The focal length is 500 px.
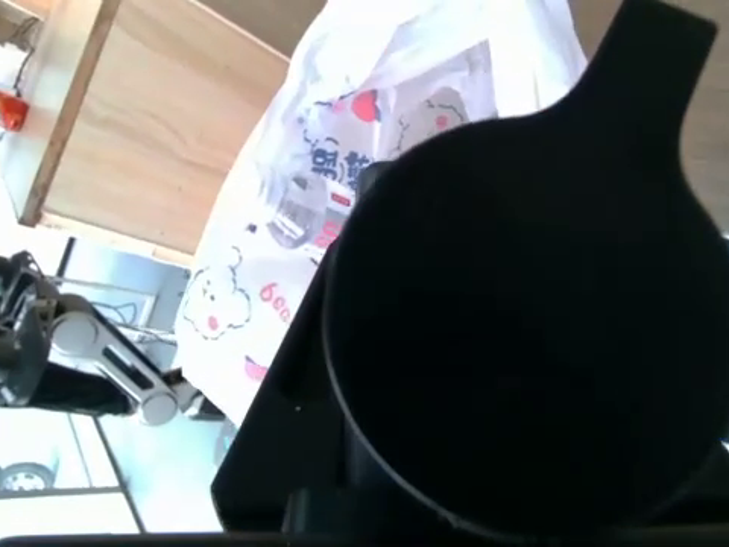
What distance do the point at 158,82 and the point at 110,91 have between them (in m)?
0.058

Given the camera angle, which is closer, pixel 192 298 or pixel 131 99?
pixel 192 298

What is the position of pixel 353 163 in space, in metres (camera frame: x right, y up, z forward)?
(-0.009, 0.098, 0.443)

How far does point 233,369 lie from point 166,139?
0.409 metres

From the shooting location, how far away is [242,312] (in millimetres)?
398

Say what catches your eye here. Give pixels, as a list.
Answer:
- shopping bag (266, 271)
- box (536, 304)

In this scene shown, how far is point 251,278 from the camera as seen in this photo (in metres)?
0.404

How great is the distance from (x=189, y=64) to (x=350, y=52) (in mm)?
364

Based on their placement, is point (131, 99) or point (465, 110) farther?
point (131, 99)

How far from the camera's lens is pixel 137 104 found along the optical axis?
630 mm

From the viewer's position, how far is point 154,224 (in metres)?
0.677

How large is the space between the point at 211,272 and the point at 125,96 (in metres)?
0.365

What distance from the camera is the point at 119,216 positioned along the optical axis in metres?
0.649

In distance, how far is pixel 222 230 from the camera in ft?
1.268

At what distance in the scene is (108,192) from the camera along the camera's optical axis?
636mm

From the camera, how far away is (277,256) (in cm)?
41.0

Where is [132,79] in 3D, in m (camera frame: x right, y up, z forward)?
(-0.282, 0.237, 0.619)
